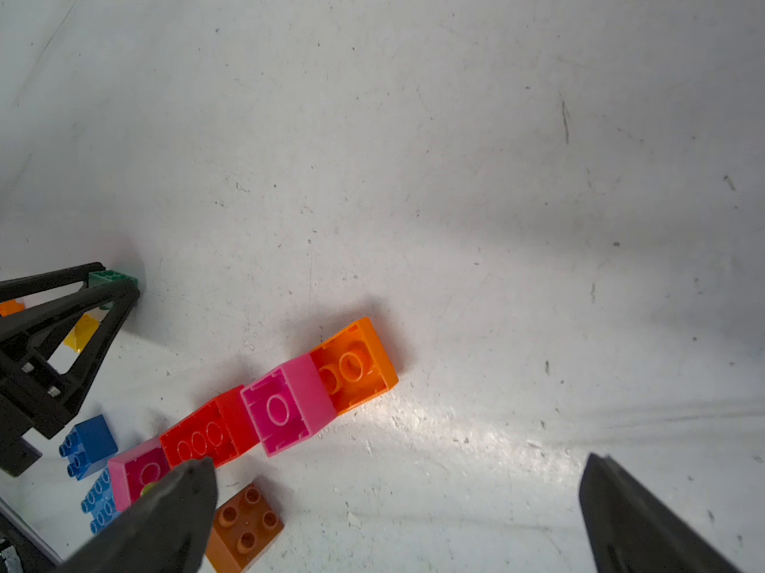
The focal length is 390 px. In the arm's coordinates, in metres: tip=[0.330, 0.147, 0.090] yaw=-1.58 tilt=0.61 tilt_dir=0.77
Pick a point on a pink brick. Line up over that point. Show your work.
Pink brick: at (290, 406)
Spot straight below the gripper: (479, 383)
Error right in the picture ≈ -0.076 m
Error up in the picture ≈ -0.013 m
Picture right, in the arm's axes = (cos(yaw), sin(yaw)) = (cos(-1.58), sin(-1.58)) = (-0.009, -1.000)
Picture up, in the arm's axes = (-sin(yaw), cos(yaw)) = (1.000, -0.009)
Move = error right × picture right + error up × picture up = -0.076 × (-0.009, -1.000) + (-0.013) × (1.000, -0.009) = (-0.012, 0.076) m
New position = tip + move = (0.330, 0.147) + (-0.012, 0.076) = (0.318, 0.223) m
Distance to move = √((-0.012)² + 0.076²) = 0.077 m
Already lined up (within 0.02 m)? 0.077 ≥ 0.02, so no
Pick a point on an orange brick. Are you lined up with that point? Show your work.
Orange brick: at (351, 358)
Spot straight below the gripper: (479, 383)
Error right in the picture ≈ -0.059 m
Error up in the picture ≈ 0.003 m
Picture right, in the arm's axes = (cos(yaw), sin(yaw)) = (cos(-1.58), sin(-1.58)) = (-0.009, -1.000)
Picture up, in the arm's axes = (-sin(yaw), cos(yaw)) = (1.000, -0.009)
Move = error right × picture right + error up × picture up = -0.059 × (-0.009, -1.000) + 0.003 × (1.000, -0.009) = (0.004, 0.059) m
New position = tip + move = (0.330, 0.147) + (0.004, 0.059) = (0.334, 0.206) m
Distance to move = √(0.004² + 0.059²) = 0.059 m
Lined up (within 0.02 m)? 0.059 ≥ 0.02, so no
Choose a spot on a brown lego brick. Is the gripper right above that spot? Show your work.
Brown lego brick: at (247, 526)
Spot straight below the gripper: (479, 383)
Error right in the picture ≈ -0.123 m
Error up in the picture ≈ -0.091 m
Picture right, in the arm's axes = (cos(yaw), sin(yaw)) = (cos(-1.58), sin(-1.58)) = (-0.009, -1.000)
Picture up, in the arm's axes = (-sin(yaw), cos(yaw)) = (1.000, -0.009)
Move = error right × picture right + error up × picture up = -0.123 × (-0.009, -1.000) + (-0.091) × (1.000, -0.009) = (-0.090, 0.124) m
New position = tip + move = (0.330, 0.147) + (-0.090, 0.124) = (0.240, 0.271) m
Distance to move = √((-0.090)² + 0.124²) = 0.153 m
Lined up (within 0.02 m)? 0.153 ≥ 0.02, so no
